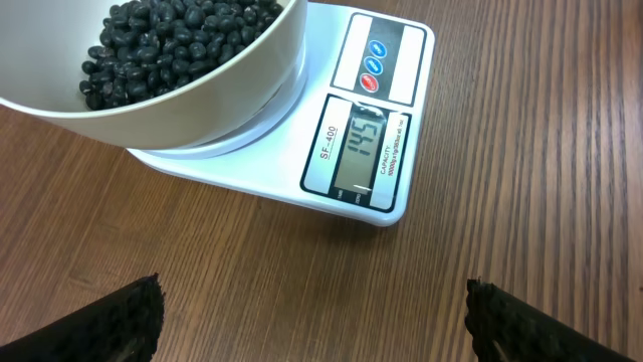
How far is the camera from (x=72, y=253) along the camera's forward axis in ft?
0.699

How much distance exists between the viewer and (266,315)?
0.619 feet

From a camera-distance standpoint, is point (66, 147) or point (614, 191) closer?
point (614, 191)

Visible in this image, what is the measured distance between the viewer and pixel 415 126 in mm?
206

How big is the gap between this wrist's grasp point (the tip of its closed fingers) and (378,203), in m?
0.101

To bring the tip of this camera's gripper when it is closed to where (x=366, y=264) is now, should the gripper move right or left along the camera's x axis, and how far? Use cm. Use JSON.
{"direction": "right", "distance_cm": 2.6}

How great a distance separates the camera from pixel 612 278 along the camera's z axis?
18.0 centimetres

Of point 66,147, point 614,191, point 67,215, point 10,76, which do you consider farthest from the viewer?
point 66,147

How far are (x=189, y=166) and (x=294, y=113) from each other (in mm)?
74

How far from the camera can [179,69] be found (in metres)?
0.179

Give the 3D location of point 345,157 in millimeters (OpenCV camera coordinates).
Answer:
(13, -15, 198)

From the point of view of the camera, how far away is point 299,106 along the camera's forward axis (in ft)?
0.686

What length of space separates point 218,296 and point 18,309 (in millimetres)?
130

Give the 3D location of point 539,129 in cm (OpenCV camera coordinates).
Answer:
(14.3, -3.5, 21.5)

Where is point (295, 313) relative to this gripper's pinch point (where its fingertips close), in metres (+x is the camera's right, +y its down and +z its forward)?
(-0.015, 0.042, 0.093)

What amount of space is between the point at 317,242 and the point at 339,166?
0.160ft

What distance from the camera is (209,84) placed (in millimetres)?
125

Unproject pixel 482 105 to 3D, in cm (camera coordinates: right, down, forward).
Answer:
(11.0, -5.3, 22.5)

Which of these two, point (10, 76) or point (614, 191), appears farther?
point (614, 191)

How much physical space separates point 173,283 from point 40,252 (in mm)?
99

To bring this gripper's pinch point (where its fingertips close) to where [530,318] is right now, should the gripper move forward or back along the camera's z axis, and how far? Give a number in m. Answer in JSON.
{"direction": "back", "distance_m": 0.024}

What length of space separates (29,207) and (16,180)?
0.028 meters

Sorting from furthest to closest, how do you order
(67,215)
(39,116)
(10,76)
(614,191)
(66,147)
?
(66,147) > (67,215) > (614,191) > (10,76) > (39,116)

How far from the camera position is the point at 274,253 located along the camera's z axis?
20.1 centimetres

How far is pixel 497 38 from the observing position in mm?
243

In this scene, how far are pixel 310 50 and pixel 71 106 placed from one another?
14.8 cm
